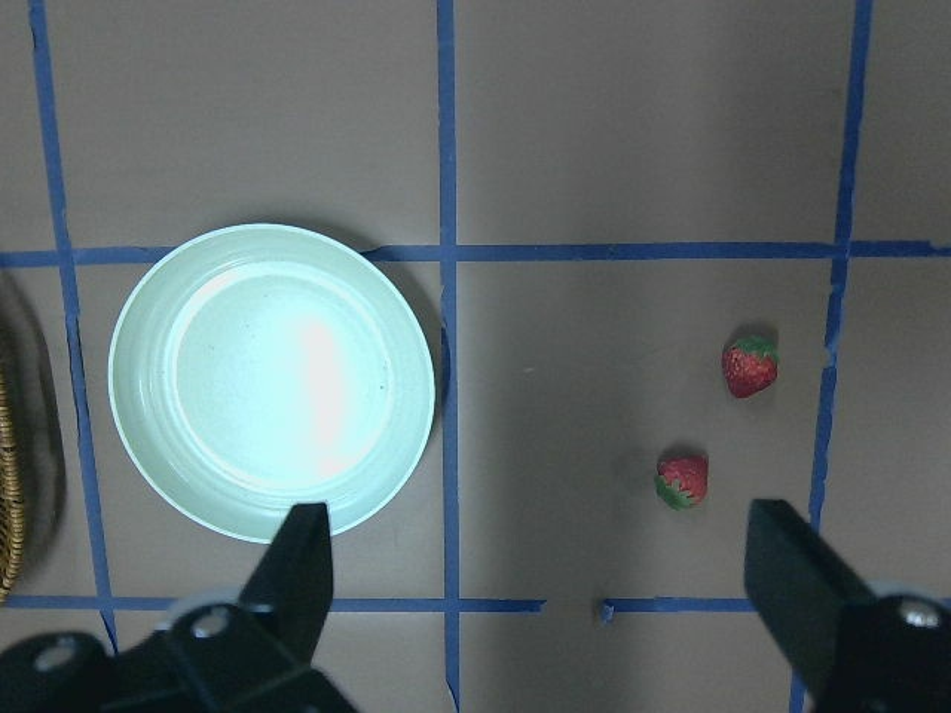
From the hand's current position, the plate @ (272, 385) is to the left.
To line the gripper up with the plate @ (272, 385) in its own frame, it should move 15.2 centimeters to the left and 3.8 centimeters down.
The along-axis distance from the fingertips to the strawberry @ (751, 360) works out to 25.0 centimeters.
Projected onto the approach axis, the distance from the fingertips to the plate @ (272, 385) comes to 27.0 centimeters.
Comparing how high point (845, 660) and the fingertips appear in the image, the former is lower.
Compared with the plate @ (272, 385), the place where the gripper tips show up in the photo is lower.
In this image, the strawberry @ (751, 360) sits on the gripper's right.
